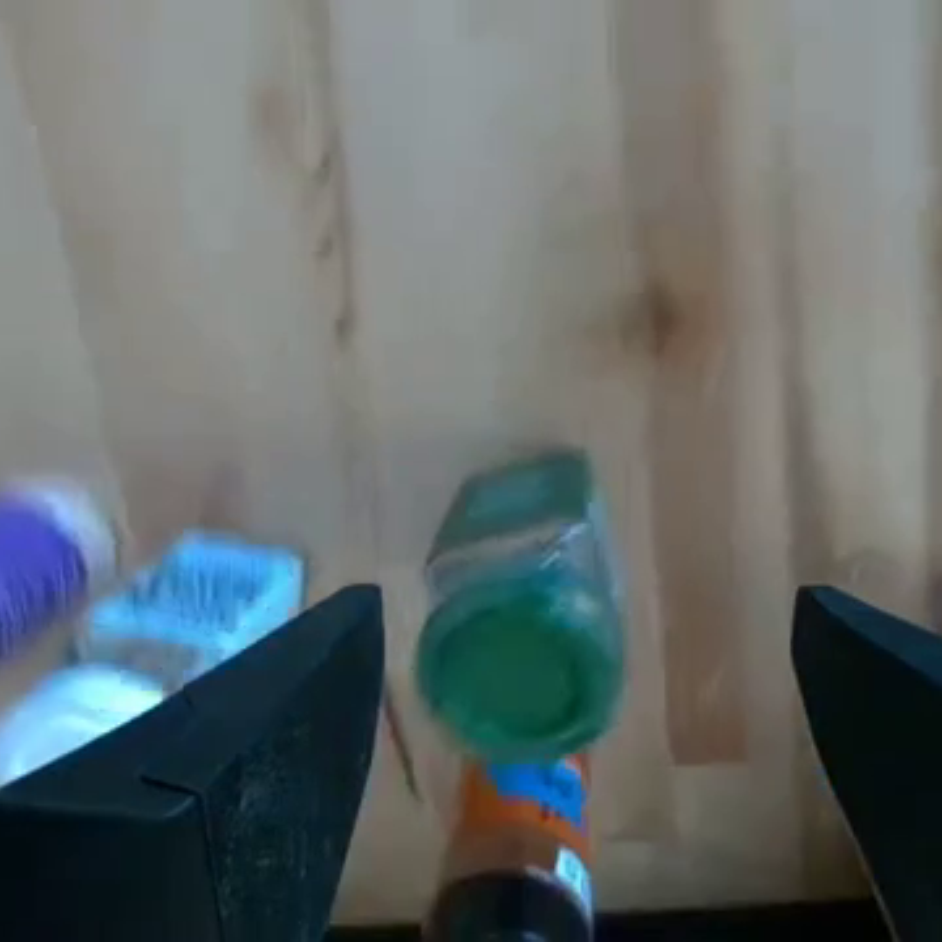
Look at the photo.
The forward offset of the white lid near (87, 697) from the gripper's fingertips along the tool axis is 7.1 cm.
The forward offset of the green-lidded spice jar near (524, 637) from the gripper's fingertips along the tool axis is 6.1 cm.
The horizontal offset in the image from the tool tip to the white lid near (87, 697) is 11.0 cm left.
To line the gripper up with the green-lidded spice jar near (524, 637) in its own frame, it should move 0.8 cm left and 4.0 cm down.
